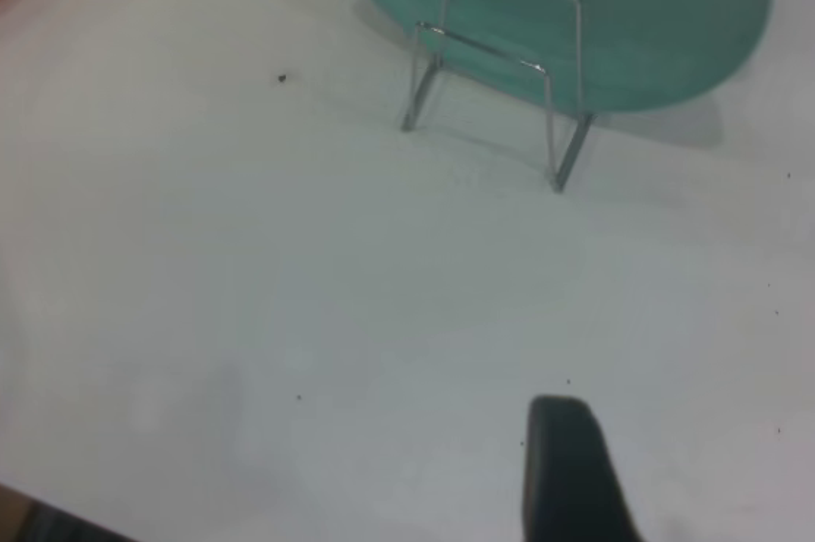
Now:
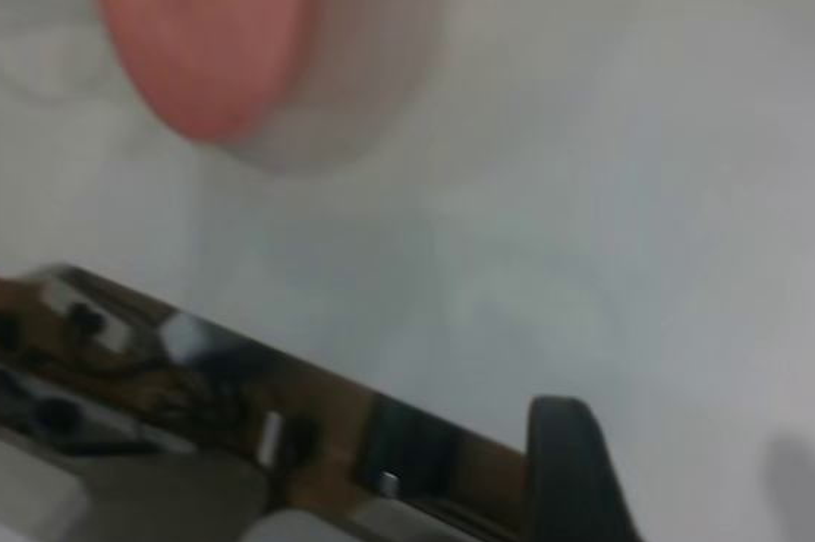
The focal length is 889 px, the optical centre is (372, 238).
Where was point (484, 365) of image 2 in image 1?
[155, 469]
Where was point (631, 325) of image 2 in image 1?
[291, 434]
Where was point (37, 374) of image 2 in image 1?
out of view
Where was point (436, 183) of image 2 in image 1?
[127, 292]
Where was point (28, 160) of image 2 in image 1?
out of view
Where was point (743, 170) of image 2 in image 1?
[391, 306]
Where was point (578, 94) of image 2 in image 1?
[265, 226]
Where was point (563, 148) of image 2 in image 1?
[248, 272]
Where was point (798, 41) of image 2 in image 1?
[438, 207]
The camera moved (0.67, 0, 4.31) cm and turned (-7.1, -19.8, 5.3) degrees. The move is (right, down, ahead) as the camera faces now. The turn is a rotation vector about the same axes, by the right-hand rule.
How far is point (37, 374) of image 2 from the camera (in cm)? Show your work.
Match in image 1: out of view, so can't triangulate
Depth ~ 163.3 cm
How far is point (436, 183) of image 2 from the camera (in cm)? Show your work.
Match in image 1: (127, 292)
Lens distortion: small
Corrected for the turn = (127, 292) rotated by (7.1, 19.8, -5.3) degrees = (441, 188)
Disparity in x = 441 - 436 = 5 px, too small to triangulate
Depth ~ 43.1 cm
